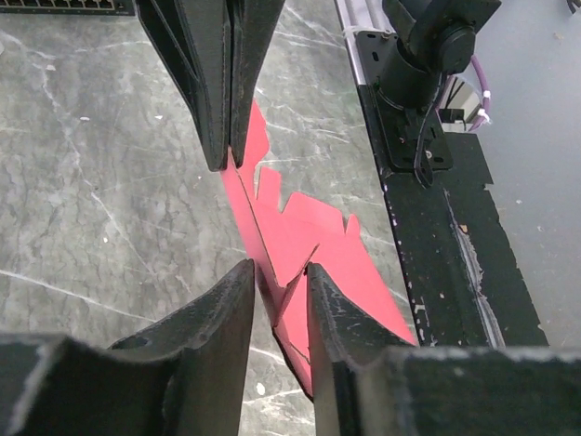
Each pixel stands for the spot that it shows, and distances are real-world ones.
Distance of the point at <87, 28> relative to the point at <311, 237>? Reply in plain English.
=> Approximately 33.9 cm.
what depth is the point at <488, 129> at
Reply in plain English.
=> Roughly 45.5 cm.
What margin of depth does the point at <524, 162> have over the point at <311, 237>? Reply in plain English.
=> Approximately 11.1 cm.
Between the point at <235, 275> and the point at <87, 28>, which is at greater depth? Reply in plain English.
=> The point at <87, 28> is further.
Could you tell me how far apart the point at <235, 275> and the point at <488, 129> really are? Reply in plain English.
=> My estimate is 42.7 cm.
